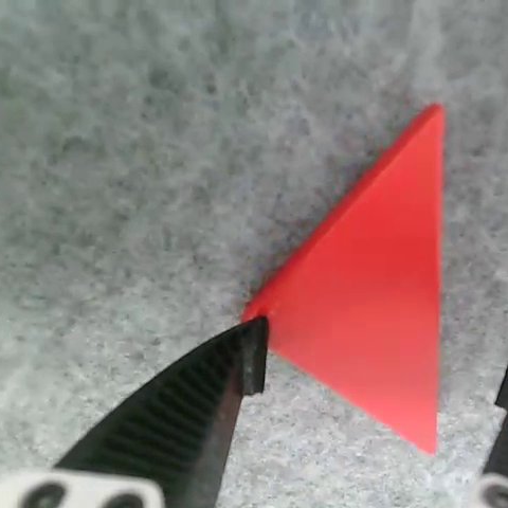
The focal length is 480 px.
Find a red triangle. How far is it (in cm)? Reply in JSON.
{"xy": [350, 306], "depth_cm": 11.7}
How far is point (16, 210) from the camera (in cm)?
10.1
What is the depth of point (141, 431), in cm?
8.7
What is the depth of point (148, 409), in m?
0.091
